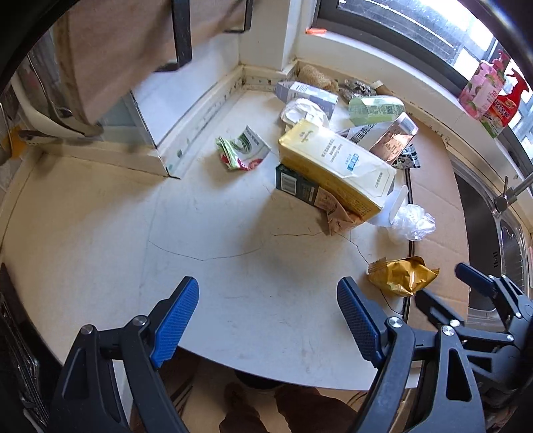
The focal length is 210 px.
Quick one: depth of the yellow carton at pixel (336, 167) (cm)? Approximately 17.4 cm
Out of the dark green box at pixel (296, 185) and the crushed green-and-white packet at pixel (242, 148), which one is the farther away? The crushed green-and-white packet
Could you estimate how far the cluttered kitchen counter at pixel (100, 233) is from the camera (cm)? Approximately 21.2 cm
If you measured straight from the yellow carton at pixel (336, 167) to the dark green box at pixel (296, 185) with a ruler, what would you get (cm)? Approximately 5.7 cm
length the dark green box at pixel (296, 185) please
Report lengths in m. Approximately 0.052 m
